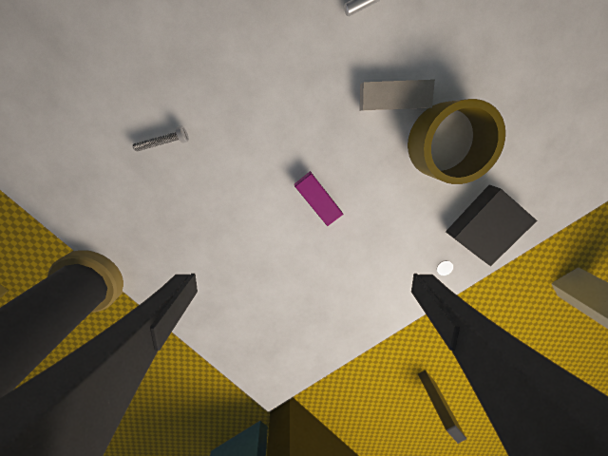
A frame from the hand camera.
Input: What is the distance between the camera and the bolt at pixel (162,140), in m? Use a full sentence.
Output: Along the camera's viewing axis, the bolt at pixel (162,140) is 0.342 meters out.
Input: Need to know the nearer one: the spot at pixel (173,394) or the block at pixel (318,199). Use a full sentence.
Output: Of the spot at pixel (173,394) and the block at pixel (318,199), the shallower in depth is the block at pixel (318,199).
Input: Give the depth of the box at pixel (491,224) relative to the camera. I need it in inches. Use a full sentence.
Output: In this image, the depth of the box at pixel (491,224) is roughly 15.2 inches.
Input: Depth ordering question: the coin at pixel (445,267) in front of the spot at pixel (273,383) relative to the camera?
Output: yes
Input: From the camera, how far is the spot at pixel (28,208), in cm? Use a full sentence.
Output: The spot at pixel (28,208) is at a depth of 37.7 centimeters.
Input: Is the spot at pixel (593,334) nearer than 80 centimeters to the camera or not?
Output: no
